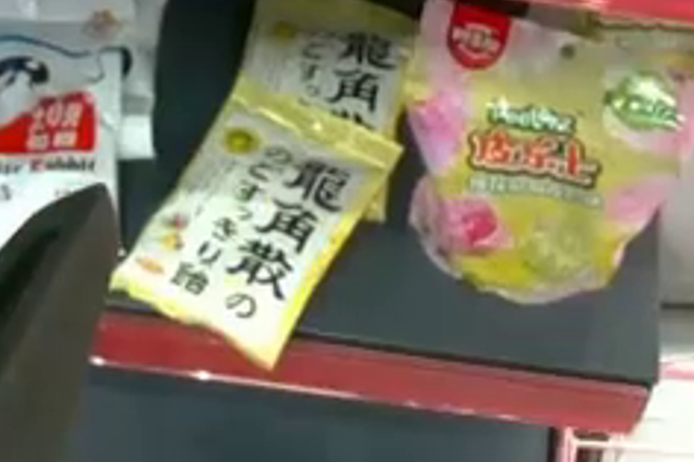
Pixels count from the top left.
I'd like to know the width of the yellow-green sweet packet.
(1) 123 mm
(2) 250 mm
Answer: 1
Looking at this photo, what's the depth of the pale pink-and-green pouch?
(1) 342 mm
(2) 583 mm
Answer: 2
Quick check: how far is the pale pink-and-green pouch from the yellow-green sweet packet?
(1) 399 mm
(2) 771 mm
(3) 1491 mm
(4) 207 mm
Answer: 4
